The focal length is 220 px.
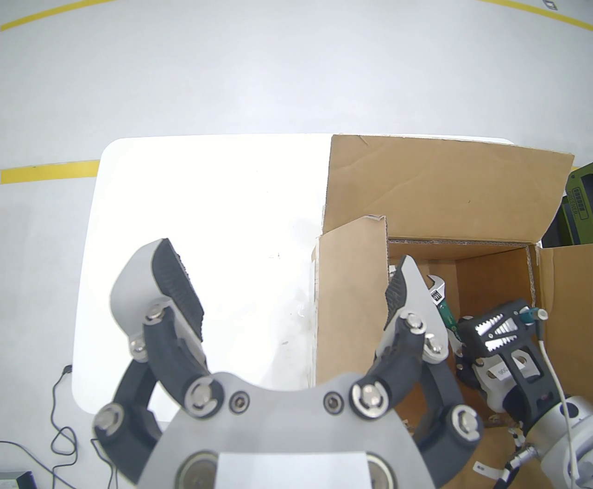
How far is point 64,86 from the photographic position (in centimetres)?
125.9

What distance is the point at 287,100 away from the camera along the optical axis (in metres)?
1.214

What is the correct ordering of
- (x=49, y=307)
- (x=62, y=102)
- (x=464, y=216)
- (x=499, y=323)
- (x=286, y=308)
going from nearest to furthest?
1. (x=499, y=323)
2. (x=464, y=216)
3. (x=286, y=308)
4. (x=49, y=307)
5. (x=62, y=102)

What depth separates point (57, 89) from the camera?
4.129 ft

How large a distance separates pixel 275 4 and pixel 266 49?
416mm

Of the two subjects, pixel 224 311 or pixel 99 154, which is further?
pixel 99 154

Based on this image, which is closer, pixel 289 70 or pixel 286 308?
pixel 286 308

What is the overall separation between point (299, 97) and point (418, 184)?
4.073 feet

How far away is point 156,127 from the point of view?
1.189 m

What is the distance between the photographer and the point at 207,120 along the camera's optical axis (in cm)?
119.3

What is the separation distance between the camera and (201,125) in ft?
3.894

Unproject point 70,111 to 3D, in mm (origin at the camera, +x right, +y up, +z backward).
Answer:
(-1323, 826, -1223)

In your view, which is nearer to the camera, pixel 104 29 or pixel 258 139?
pixel 258 139

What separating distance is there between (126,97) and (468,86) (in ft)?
6.696

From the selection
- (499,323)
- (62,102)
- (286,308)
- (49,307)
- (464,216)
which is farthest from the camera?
(62,102)

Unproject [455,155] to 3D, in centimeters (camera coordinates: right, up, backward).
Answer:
(18.0, 9.9, -22.9)

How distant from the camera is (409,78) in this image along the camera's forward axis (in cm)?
124.0

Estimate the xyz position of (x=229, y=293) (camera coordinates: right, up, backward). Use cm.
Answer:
(-11.8, -9.3, -44.0)

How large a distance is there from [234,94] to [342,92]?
0.612m

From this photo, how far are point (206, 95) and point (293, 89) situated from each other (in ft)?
1.631

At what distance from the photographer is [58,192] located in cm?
116.3

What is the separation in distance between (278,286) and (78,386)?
455mm

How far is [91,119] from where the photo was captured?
120.9 cm
